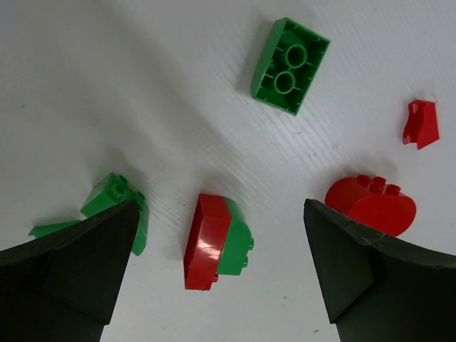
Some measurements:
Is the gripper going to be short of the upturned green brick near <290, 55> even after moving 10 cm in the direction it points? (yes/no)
No

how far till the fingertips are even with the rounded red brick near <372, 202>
3 cm

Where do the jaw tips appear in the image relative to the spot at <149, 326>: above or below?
Above

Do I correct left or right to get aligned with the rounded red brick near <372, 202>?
Right

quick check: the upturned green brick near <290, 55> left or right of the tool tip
Right

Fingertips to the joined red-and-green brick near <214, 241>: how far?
5 cm

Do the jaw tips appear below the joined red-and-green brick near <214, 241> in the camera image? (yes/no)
No

